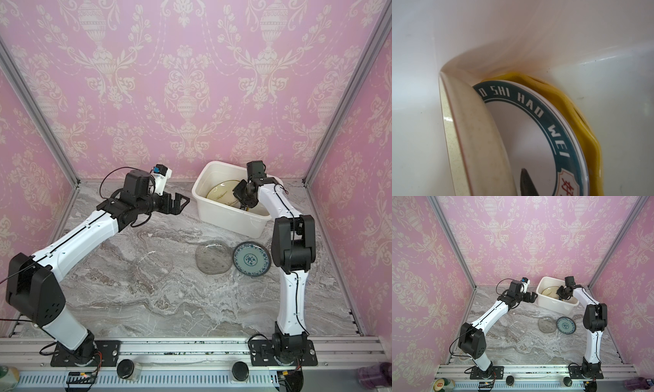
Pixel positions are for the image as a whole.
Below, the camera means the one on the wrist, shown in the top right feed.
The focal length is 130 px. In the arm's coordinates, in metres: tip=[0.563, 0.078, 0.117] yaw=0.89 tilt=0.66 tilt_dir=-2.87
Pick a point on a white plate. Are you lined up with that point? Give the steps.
White plate: pixel (531, 134)
Going straight down, the gripper lands at: (532, 150)
Gap right in the picture ≈ -0.001 m
Gap up in the picture ≈ 0.017 m
Picture right, in the arm's axes = (cos(yaw), sin(yaw)) = (cos(0.89), sin(0.89)) = (0.629, 0.777)
Picture up, in the arm's axes = (-sin(yaw), cos(yaw)) = (-0.777, 0.629)
Move = gap right × picture right + gap up × picture up = -0.001 × (0.629, 0.777) + 0.017 × (-0.777, 0.629) = (-0.014, 0.010) m
Target = tip + move = (0.563, 0.078) + (-0.014, 0.010) = (0.549, 0.088) m
Length of the move = √((-0.014)² + 0.010²) = 0.017 m
Lined up (within 0.02 m)? 0.017 < 0.02, so yes
